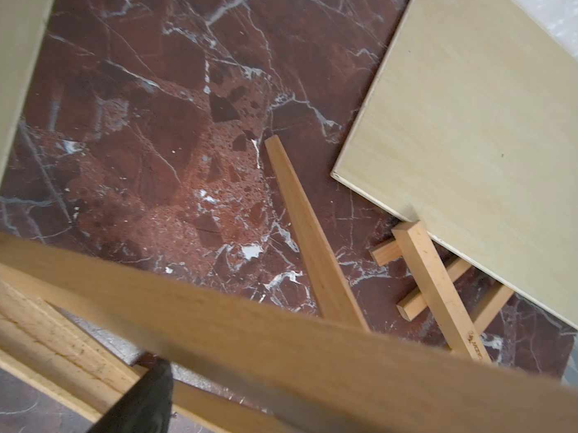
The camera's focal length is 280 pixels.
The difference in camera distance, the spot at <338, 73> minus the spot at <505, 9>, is -5 centimeters.
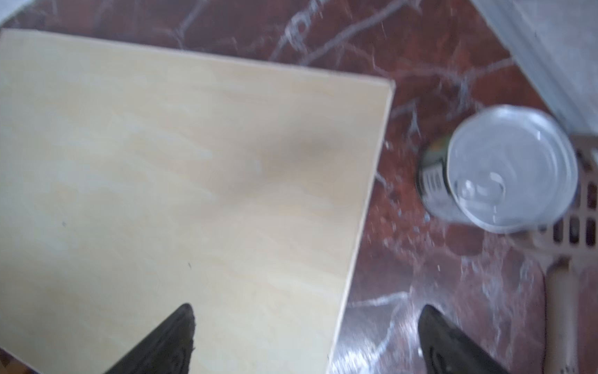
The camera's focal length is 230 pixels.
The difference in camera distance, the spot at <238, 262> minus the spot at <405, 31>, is -4 centimeters.
